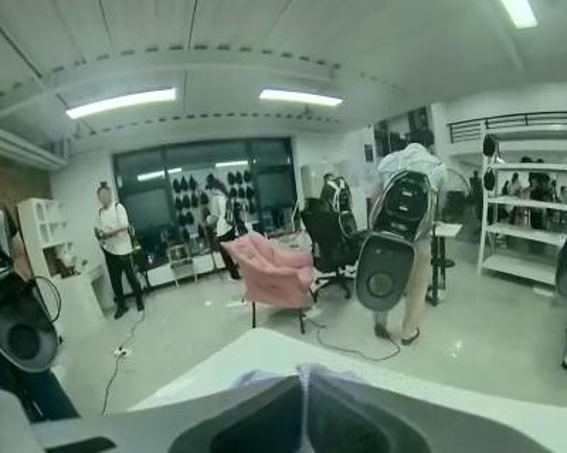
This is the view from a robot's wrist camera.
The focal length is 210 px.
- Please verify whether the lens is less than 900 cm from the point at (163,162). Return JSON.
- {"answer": true}
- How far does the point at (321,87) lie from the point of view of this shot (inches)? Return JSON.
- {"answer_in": 122.4}
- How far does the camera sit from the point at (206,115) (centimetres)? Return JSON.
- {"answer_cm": 370.9}
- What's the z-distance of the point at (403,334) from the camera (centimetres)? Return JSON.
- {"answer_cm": 135.0}
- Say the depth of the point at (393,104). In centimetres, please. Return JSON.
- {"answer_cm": 353.9}
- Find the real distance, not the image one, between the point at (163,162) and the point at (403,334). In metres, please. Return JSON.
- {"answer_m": 4.529}
